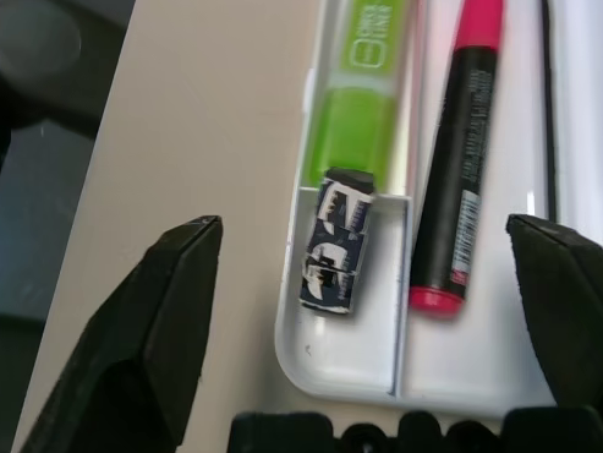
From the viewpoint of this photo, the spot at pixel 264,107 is 17.4 centimeters away.
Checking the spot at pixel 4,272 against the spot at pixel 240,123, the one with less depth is the spot at pixel 240,123.
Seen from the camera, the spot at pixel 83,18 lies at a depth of 37.2 centimeters.
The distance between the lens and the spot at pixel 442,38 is 17.1 centimeters.
